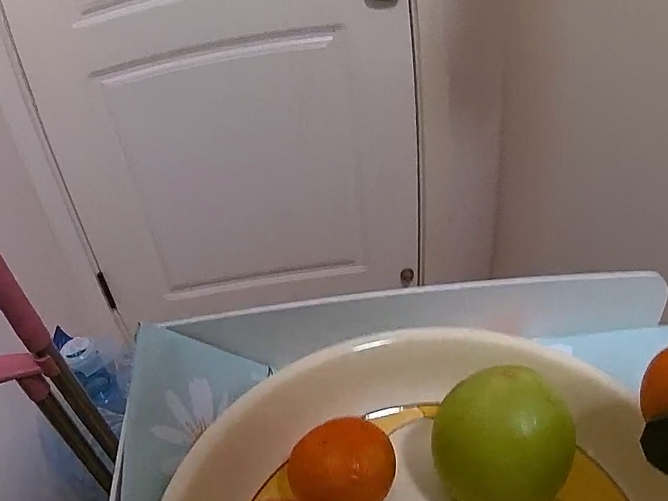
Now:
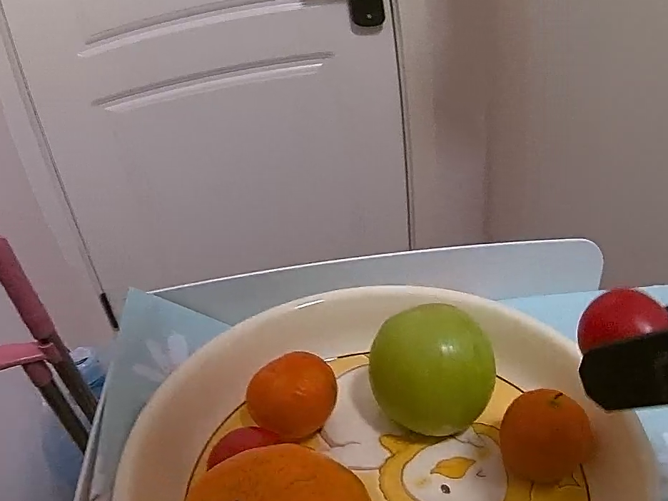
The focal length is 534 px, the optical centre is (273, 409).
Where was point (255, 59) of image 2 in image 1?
[262, 31]
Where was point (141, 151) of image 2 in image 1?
[140, 127]
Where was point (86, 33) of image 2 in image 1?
[82, 3]
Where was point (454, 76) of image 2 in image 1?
[470, 54]
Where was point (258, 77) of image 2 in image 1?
[265, 50]
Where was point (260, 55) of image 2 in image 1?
[267, 27]
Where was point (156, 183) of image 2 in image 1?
[156, 160]
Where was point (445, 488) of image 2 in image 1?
out of view
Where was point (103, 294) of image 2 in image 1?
[100, 274]
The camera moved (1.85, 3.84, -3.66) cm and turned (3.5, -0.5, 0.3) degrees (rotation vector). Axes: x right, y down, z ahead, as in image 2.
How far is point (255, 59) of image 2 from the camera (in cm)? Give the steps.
Same point in image 1: (262, 31)
Lens distortion: too large to triangulate
Depth: about 88.3 cm
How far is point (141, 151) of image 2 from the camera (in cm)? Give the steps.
Same point in image 1: (140, 127)
Lens distortion: too large to triangulate
Depth: about 100.8 cm
